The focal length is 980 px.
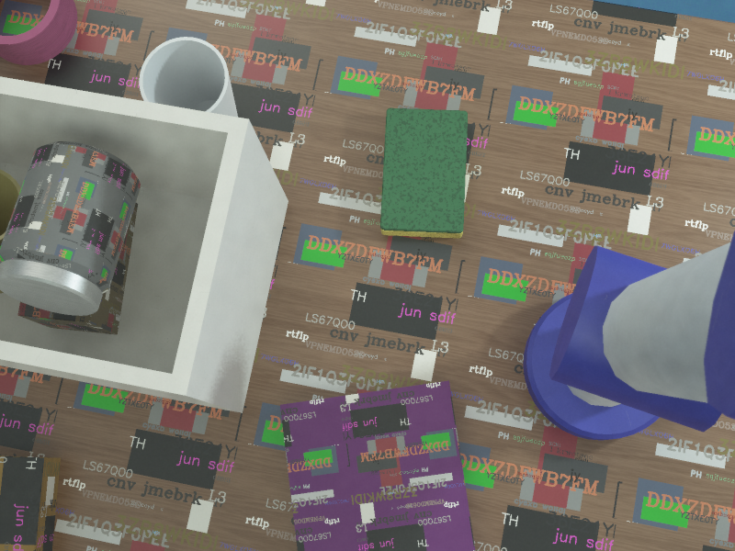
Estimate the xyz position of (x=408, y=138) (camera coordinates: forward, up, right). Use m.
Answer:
(0.896, 0.125, 0.037)

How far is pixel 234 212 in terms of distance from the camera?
711mm

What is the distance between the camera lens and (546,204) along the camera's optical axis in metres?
0.905

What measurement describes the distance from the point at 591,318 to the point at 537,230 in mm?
273

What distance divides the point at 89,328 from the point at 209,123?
0.858 ft

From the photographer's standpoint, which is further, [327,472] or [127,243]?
[127,243]

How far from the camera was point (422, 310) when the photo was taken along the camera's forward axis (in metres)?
0.891

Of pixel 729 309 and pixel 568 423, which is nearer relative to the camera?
pixel 729 309

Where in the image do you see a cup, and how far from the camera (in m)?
[187, 77], 0.889 m

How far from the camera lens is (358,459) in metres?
0.846

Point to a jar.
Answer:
(67, 228)

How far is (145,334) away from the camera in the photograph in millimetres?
897

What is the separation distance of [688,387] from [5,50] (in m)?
0.728

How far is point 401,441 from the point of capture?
847 mm

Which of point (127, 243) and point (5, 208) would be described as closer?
point (5, 208)

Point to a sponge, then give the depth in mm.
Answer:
(424, 173), 889 mm

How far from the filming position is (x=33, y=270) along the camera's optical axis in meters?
0.694

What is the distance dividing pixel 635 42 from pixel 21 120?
1.828ft

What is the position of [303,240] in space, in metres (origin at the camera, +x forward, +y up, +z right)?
(0.909, 0.033, -0.059)

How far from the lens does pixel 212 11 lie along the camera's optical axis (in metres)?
0.958
